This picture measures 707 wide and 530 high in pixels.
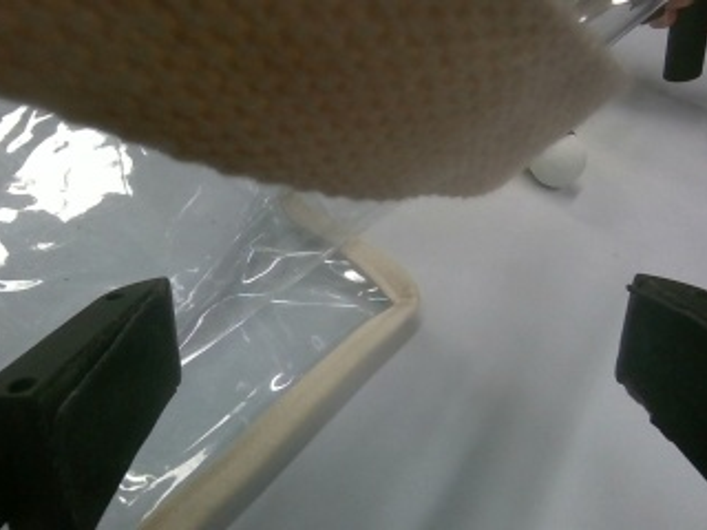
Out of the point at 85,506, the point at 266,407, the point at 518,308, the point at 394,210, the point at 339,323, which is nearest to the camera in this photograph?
the point at 85,506

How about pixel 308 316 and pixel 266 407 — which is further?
pixel 308 316

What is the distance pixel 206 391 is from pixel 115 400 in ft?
0.255

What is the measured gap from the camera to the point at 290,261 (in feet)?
0.580

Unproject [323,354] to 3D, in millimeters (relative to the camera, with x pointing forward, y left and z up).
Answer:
(156, 10, -29)

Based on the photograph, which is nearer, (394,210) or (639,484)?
(639,484)

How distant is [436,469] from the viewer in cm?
13.9

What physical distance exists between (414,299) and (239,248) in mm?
67

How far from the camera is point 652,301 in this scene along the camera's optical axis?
3.28 inches

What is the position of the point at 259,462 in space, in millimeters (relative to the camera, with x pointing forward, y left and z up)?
(124, 24, -51)

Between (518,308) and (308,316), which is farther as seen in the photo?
(518,308)

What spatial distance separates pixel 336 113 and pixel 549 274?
0.186 meters

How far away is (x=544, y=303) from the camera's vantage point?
0.191 meters

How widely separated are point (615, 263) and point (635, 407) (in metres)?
0.074

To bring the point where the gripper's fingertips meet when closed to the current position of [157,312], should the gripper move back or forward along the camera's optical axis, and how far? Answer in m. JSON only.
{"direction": "back", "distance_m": 0.033}

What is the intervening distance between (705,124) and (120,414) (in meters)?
0.401

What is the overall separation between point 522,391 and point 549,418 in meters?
0.011

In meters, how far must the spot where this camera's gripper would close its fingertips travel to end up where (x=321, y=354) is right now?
0.052

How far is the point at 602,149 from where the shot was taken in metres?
0.285

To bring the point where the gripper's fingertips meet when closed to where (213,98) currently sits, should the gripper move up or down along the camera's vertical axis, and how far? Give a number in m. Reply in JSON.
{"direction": "up", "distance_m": 0.019}

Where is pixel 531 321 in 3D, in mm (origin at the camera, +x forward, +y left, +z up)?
(183, -68, -22)

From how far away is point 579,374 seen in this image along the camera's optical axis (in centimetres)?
17.0

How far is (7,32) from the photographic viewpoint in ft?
0.088

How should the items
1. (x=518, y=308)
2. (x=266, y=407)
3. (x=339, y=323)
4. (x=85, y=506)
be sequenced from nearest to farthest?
(x=85, y=506)
(x=266, y=407)
(x=339, y=323)
(x=518, y=308)

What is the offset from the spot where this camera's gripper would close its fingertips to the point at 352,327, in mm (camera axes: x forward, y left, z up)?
(50, 9, -14)

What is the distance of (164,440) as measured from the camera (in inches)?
5.16

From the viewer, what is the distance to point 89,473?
61 mm
